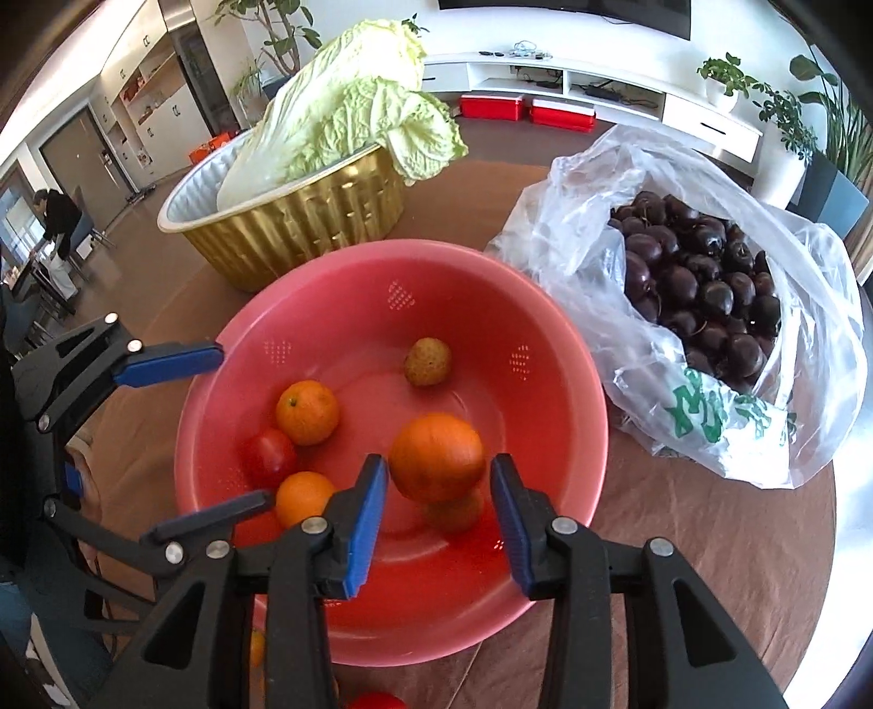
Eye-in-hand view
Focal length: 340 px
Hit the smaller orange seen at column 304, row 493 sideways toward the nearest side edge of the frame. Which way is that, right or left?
left

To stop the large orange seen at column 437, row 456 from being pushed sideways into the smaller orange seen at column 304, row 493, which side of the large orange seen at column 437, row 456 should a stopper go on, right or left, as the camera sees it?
left

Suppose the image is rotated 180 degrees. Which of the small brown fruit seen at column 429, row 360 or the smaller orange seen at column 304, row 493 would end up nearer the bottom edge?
the small brown fruit

